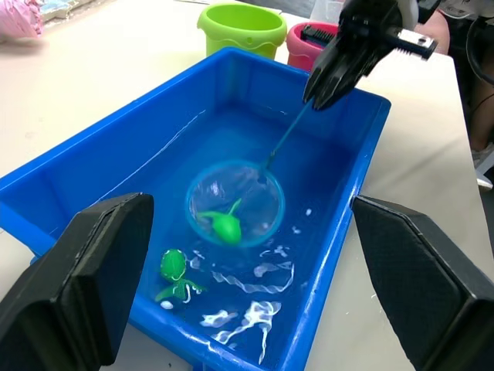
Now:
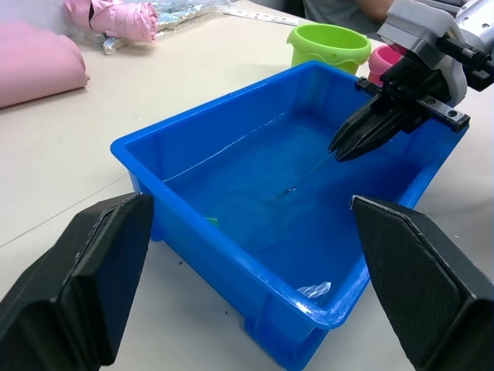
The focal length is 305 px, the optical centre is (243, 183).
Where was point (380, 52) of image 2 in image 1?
[296, 31]
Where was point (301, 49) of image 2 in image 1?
[213, 34]
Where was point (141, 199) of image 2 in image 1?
on the gripper
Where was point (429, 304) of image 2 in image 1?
on the gripper
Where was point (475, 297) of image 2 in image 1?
on the gripper
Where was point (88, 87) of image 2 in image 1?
out of view
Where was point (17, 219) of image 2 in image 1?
out of view
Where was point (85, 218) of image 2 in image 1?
on the gripper
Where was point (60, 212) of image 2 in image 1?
out of view
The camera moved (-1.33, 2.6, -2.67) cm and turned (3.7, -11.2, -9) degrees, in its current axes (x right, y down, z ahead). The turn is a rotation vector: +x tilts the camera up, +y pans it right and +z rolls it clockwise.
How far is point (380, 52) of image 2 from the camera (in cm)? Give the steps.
Same point in image 1: (296, 31)
Lens distortion: small
Corrected for the turn = (296, 31) rotated by (-3.7, 11.2, 9) degrees = (381, 61)
Disparity in y = 61 − 52 = 9 px, too small to triangulate
Estimated depth ≈ 37.8 cm
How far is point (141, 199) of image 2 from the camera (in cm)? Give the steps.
Same point in image 1: it moves with the camera, so can't triangulate
Estimated depth ≈ 8.5 cm
